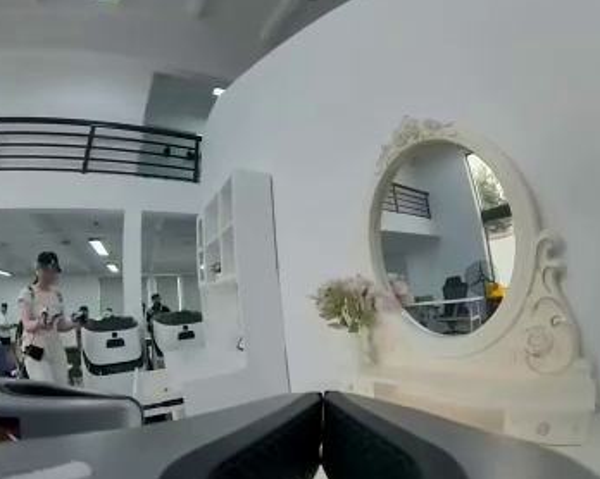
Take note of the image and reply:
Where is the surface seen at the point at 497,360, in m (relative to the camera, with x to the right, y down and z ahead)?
(0.467, 0.283, 0.477)

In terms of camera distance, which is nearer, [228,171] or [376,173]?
[376,173]

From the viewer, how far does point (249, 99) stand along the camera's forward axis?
204.4 cm

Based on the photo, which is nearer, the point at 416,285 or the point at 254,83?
the point at 416,285

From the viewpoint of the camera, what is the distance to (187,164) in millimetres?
3494

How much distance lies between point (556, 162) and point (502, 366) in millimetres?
485

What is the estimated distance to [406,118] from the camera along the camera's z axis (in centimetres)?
71.3

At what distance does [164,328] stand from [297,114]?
206.8 cm

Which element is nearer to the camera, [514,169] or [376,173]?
[514,169]

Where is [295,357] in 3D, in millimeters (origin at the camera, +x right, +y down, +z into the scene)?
(-29, 614, 1275)

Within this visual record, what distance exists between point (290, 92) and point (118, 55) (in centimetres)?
369.8

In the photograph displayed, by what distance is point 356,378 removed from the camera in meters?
0.71

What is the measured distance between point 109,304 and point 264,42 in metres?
6.68

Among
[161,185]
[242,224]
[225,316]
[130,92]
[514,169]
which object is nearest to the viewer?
[514,169]

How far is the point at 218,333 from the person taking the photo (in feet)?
5.77

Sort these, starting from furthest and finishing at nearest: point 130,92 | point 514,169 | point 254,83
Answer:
point 130,92 → point 254,83 → point 514,169

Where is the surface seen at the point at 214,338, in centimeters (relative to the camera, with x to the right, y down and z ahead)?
(-64.4, 72.6, 181.9)

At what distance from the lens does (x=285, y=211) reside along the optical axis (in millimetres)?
1408

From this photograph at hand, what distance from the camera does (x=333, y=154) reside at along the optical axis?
1.08 m

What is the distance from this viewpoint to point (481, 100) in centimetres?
55.4

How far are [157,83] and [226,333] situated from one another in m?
4.32

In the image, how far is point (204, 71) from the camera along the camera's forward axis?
365.4cm

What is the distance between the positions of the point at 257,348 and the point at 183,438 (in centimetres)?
133.6
